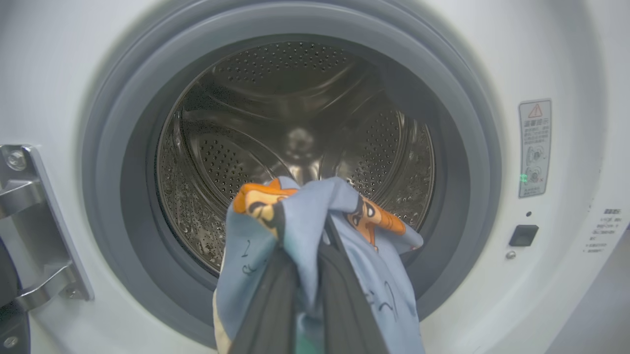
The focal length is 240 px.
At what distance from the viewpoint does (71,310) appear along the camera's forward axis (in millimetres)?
181

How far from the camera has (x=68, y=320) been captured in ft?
0.597

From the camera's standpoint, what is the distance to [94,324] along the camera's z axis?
189 millimetres
